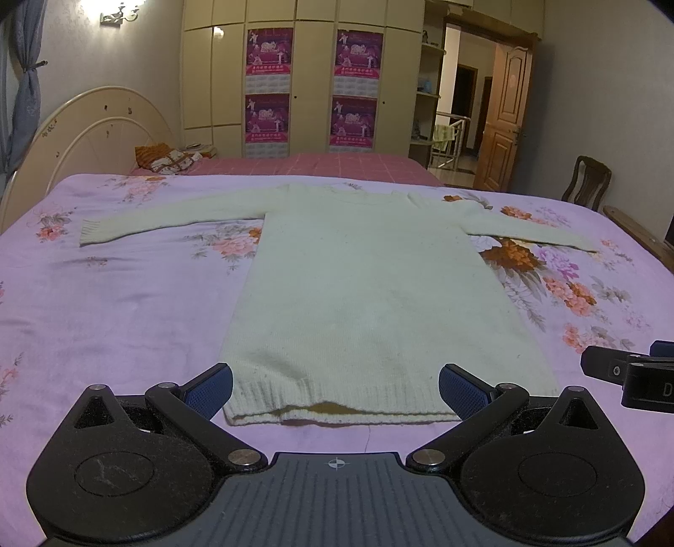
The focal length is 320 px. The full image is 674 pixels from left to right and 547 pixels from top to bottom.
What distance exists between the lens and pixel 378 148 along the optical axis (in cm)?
264.2

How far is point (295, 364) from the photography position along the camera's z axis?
0.965ft

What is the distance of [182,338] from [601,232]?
1012mm

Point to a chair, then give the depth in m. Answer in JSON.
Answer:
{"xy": [587, 181], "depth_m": 1.803}

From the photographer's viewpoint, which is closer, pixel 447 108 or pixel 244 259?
pixel 244 259

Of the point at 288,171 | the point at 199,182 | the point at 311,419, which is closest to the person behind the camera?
the point at 311,419

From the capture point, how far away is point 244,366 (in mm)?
288

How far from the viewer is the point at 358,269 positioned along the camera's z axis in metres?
0.438

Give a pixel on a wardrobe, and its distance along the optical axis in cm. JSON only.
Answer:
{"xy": [308, 80], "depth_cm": 221.9}

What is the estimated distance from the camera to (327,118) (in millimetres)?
2444

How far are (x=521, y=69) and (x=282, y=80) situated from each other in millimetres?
2289

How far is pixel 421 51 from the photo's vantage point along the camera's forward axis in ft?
7.234

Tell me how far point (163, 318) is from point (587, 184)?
2783 mm

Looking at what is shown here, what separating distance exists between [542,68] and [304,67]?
231.6 cm

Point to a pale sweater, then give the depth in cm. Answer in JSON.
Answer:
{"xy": [370, 286], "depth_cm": 40.7}

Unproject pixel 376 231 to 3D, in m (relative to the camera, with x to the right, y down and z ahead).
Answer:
(0.067, -0.104, 0.541)

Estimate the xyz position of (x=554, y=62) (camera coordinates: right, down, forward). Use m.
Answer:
(2.028, -2.146, 1.805)

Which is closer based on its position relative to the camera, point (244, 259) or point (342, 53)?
point (244, 259)

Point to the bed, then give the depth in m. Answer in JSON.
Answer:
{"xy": [127, 303], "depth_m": 0.344}

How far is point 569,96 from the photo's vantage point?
5.834 feet

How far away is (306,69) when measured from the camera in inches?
84.93
